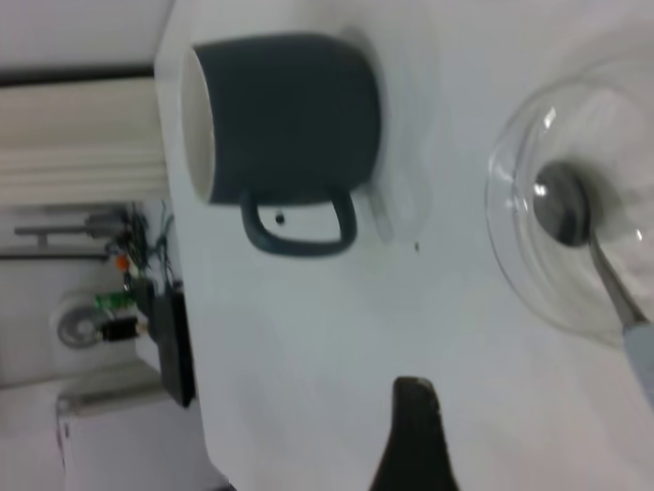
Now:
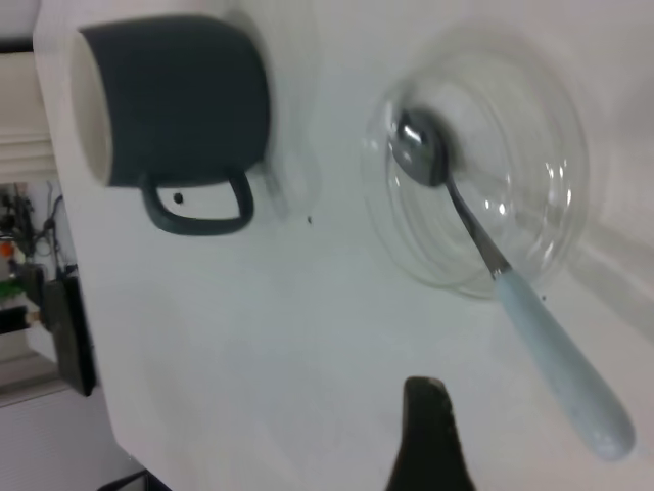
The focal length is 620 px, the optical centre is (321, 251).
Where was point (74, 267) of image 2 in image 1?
[180, 282]
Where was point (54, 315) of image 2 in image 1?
[161, 327]
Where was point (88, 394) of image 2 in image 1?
[186, 405]
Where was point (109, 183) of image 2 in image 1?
[211, 200]
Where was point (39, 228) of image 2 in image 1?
[152, 244]
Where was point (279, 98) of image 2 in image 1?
[389, 115]
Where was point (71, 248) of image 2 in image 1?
[178, 264]
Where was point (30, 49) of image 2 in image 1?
[151, 74]
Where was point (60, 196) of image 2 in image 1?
[172, 215]
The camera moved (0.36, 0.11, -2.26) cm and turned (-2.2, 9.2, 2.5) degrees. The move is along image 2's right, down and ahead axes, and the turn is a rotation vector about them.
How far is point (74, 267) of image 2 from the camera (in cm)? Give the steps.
Match in image 1: (180, 282)
Lens distortion: small
With the camera's turn undone = (180, 282) rotated by (2.2, -9.2, -2.5) degrees = (72, 268)
Disparity in x = 72 - 74 = -2 px, too small to triangulate
Depth by eye ~ 131.8 cm
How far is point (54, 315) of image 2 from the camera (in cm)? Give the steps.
Match in image 1: (161, 327)
Lens distortion: small
With the camera's turn undone = (161, 327) rotated by (2.2, -9.2, -2.5) degrees = (53, 316)
Disparity in x = 53 - 54 = -1 px, too small to triangulate
Depth by eye ~ 146.6 cm
